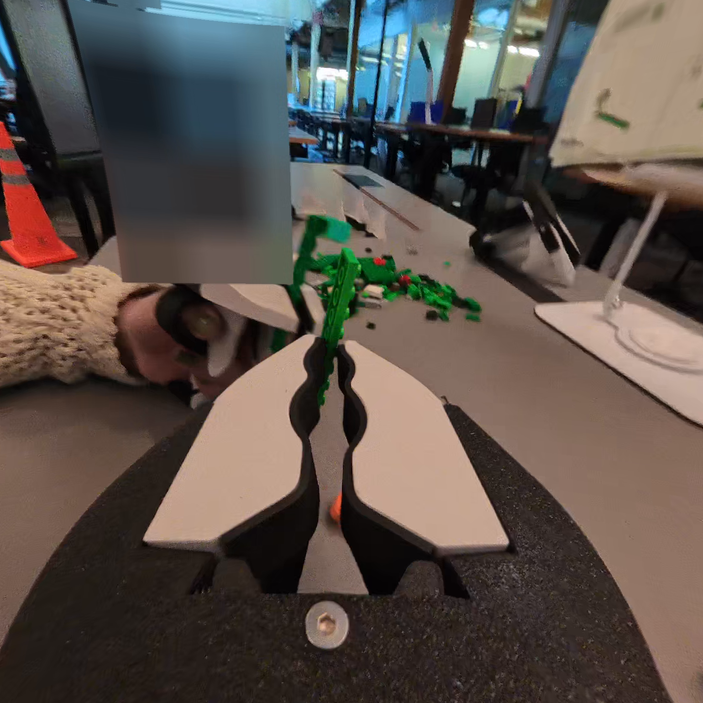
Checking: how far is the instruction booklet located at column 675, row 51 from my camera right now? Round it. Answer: It's 34 centimeters away.
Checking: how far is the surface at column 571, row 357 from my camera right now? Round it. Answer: It's 39 centimeters away.
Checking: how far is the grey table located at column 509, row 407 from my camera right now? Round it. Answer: It's 31 centimeters away.
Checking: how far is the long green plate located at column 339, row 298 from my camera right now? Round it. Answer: It's 13 centimeters away.
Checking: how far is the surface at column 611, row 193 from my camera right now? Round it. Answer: It's 188 centimeters away.
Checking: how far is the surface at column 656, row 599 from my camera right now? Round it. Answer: It's 19 centimeters away.
